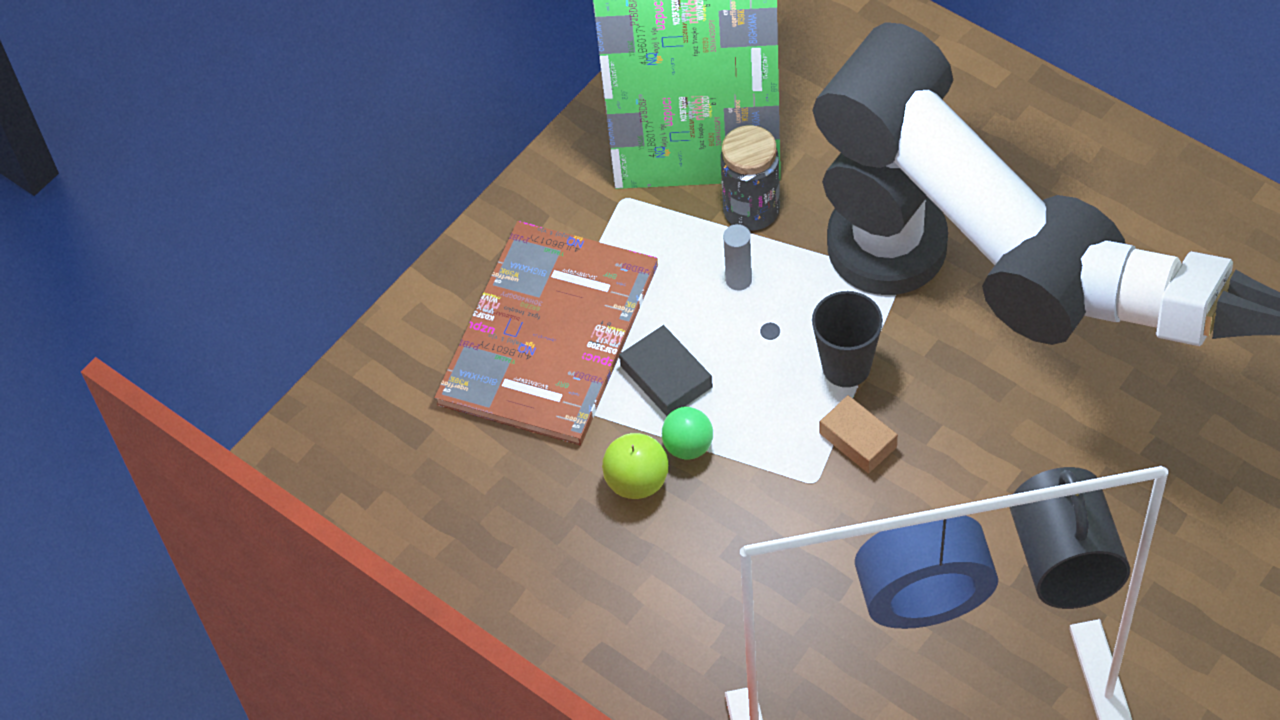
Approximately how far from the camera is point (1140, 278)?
7.436 feet

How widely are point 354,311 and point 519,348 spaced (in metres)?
1.088

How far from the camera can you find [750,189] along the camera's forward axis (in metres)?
2.566

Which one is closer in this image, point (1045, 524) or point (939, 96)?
point (1045, 524)

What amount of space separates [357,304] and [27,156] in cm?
57.1

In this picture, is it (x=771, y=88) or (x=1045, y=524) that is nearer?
(x=1045, y=524)

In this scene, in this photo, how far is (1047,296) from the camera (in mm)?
2272

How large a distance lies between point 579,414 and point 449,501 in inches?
6.42

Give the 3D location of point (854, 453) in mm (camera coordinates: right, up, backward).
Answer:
(220, -96, -2455)

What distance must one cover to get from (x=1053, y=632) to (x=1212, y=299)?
0.367 m

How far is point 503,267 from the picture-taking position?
102.82 inches

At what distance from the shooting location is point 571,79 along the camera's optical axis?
3813 millimetres

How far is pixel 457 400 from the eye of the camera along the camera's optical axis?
2.523 metres

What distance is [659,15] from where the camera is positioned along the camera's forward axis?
2434 mm

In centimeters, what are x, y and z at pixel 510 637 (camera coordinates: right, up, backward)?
(-12.9, -27.6, -238.8)

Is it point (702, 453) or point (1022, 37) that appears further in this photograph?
point (1022, 37)

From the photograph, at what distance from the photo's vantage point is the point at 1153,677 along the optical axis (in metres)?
2.322
